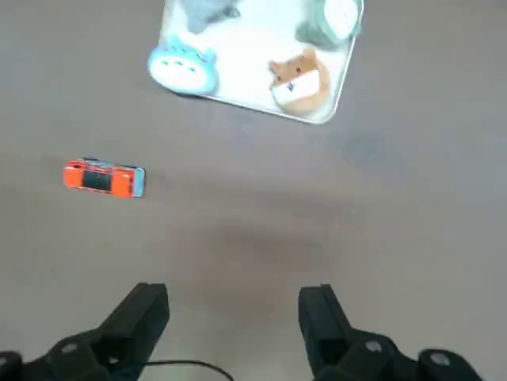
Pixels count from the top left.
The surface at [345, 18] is 1.8 in above the table.
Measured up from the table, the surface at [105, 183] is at 1.9 in.
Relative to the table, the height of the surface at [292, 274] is 0.0 in.
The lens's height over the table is 21.1 in.
